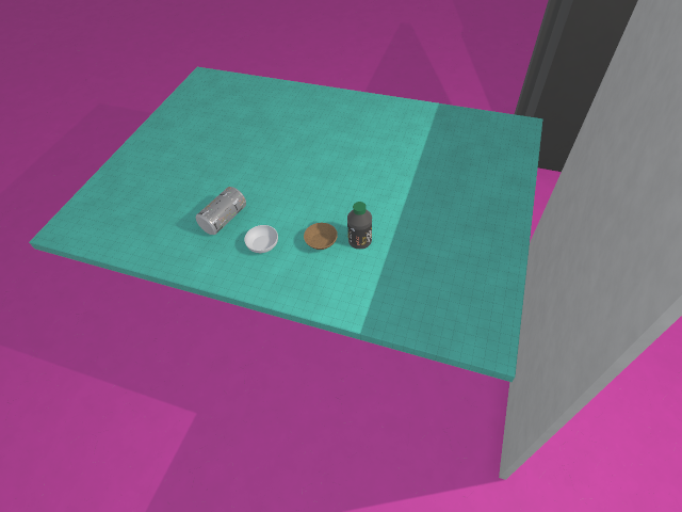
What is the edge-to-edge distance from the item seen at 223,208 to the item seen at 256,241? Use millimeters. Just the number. 67
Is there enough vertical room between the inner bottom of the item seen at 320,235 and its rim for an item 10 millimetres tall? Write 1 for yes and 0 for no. 1
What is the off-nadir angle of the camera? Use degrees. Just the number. 38
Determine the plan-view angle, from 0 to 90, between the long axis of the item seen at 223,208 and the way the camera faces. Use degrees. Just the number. 36
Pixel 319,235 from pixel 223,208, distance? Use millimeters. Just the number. 247
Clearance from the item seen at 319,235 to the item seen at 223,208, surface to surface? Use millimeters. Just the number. 188
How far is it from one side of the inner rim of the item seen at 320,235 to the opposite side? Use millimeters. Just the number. 76
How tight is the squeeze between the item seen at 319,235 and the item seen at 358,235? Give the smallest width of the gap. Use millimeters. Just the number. 25
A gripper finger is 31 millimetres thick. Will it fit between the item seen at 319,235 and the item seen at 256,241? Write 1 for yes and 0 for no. 1
